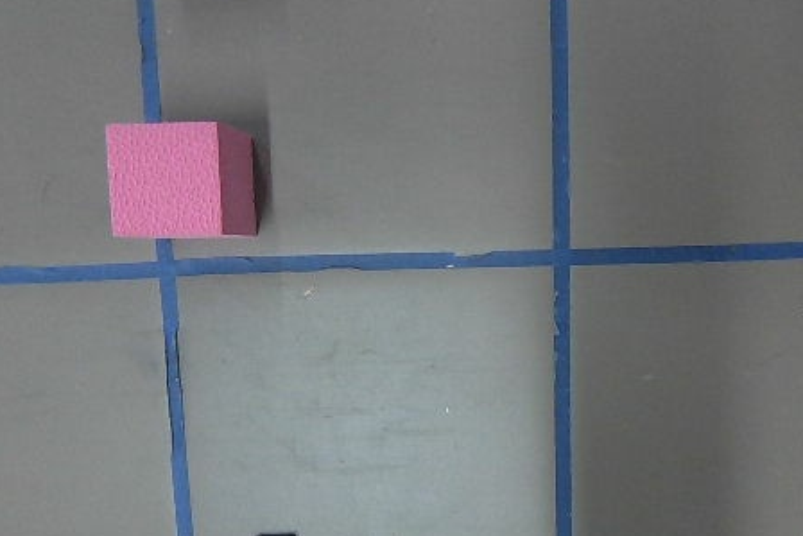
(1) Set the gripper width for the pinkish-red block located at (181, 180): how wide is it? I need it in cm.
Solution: 8 cm
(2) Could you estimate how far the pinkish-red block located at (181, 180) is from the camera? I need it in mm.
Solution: 442 mm
